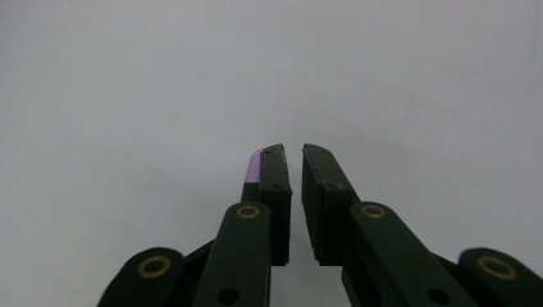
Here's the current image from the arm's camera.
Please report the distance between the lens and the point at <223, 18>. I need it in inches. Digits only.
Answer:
5.8
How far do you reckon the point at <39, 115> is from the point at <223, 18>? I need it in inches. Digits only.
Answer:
4.3
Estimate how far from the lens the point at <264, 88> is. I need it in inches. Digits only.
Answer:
5.4
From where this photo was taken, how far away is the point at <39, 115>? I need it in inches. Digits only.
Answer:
5.7
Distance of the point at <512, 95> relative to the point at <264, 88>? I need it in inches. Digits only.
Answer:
4.5
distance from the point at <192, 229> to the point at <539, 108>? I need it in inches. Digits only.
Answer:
6.5
